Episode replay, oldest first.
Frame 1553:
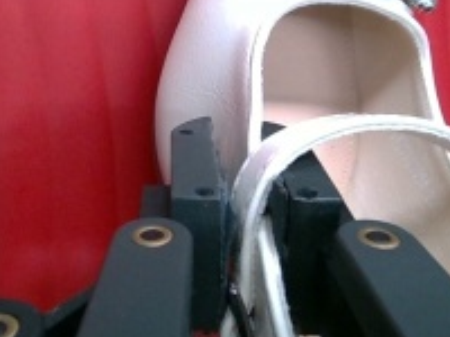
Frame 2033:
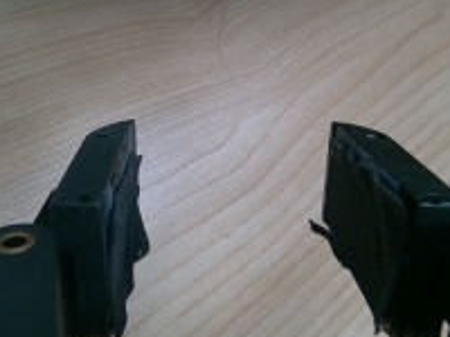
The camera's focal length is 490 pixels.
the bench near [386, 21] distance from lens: 24.6 cm
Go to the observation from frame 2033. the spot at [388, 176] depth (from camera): 8.4 cm
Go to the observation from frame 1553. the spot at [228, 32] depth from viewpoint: 13.0 cm
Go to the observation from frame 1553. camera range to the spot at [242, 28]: 13.1 cm
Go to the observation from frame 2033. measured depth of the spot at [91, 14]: 17.6 cm
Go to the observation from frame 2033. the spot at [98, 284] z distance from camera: 7.6 cm
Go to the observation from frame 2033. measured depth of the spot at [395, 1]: 25.7 cm
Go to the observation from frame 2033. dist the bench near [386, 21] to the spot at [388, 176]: 18.5 cm
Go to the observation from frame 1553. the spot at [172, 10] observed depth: 14.6 cm
